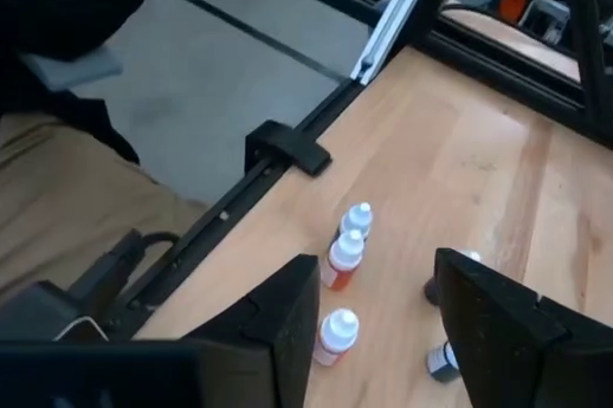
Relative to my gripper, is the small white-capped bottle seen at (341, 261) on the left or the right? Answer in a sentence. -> With respect to the fingers, the small white-capped bottle seen at (341, 261) is located on the left.
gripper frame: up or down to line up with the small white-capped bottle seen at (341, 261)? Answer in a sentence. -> In the end effector's frame, pointing straight at the small white-capped bottle seen at (341, 261) requires the gripper to move down.
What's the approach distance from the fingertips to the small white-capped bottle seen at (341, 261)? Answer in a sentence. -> The gripper's remaining advance to be level with the small white-capped bottle seen at (341, 261) is 86 mm.
